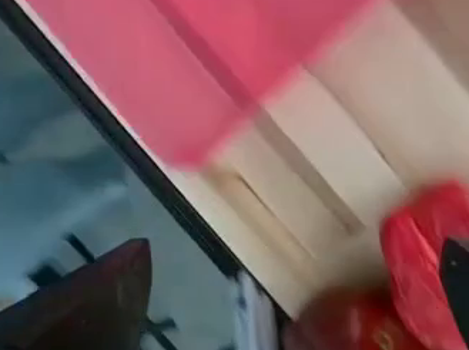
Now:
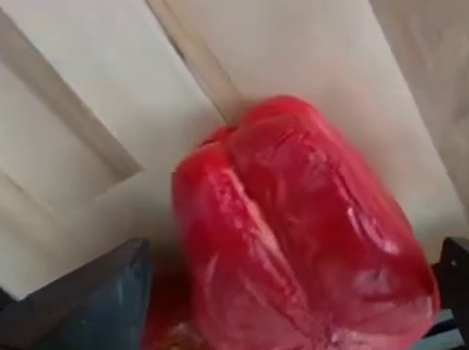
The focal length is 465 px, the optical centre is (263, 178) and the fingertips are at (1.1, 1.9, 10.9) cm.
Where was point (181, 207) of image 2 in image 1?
[386, 250]
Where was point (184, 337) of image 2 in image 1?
[390, 326]
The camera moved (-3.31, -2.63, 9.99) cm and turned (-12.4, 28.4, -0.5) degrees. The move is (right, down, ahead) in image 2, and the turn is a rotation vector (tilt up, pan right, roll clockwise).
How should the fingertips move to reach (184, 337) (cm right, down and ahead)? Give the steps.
Same point in image 1: (390, 326)
Lens distortion: small
Corrected for the turn = (390, 326) rotated by (12.4, -28.4, 0.5) degrees = (152, 218)
Shift in y = 218 - 337 = -119 px
Pixels from centre = 218 - 178 = 40 px
Depth = (focal length × move down - pixels from centre × move ahead) / shift = (465 × (-2.63) - 40 × 9.99) / (-119) = (-1222.95 - 399.6) / (-119) = -1622.55 / (-119) = 13.6 cm
Right of the camera = (x - centre x) × depth / focal length = (184 - 263) × 13.6 / 465 = -2.3 cm
Down from the camera = (y - centre y) × depth / focal length = (337 - 178) × 13.6 / 465 = 4.7 cm
Offset = (right, down, depth) - fingertips = (-2.3, 4.7, 13.6) - (1.1, 1.9, 10.9) = (-3.4, 2.8, 2.7) cm
Would closing now pinch that exact spot? no
